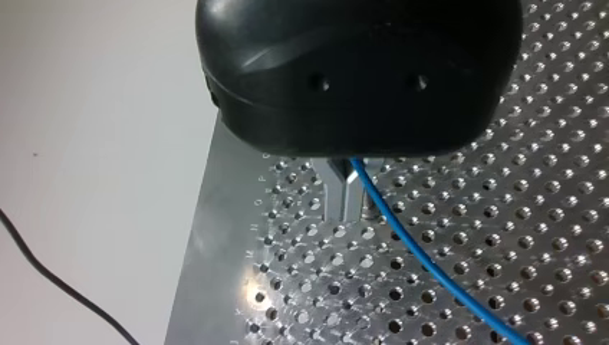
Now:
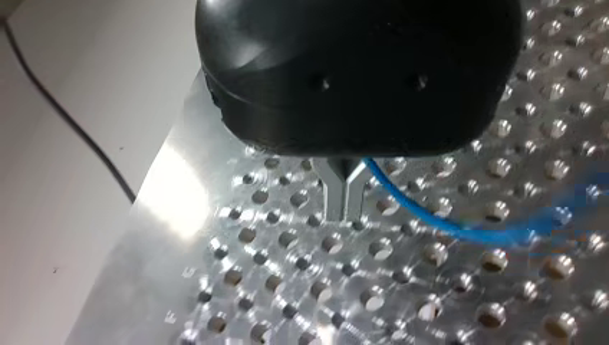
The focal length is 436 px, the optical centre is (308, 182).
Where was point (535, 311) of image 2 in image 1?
out of view
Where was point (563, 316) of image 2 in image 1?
out of view
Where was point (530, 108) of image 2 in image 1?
[447, 313]
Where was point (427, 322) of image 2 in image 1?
out of view
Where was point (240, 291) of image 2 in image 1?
out of view
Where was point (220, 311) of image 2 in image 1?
out of view
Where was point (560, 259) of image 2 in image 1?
out of view
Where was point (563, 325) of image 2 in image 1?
out of view
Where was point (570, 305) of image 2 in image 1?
out of view
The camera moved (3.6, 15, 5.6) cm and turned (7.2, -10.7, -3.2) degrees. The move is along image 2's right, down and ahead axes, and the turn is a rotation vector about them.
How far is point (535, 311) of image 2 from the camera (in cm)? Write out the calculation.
In image 1: out of view, so can't triangulate
Depth: about 14.1 cm
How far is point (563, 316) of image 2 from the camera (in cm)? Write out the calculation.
In image 1: out of view, so can't triangulate
Depth: about 13.7 cm
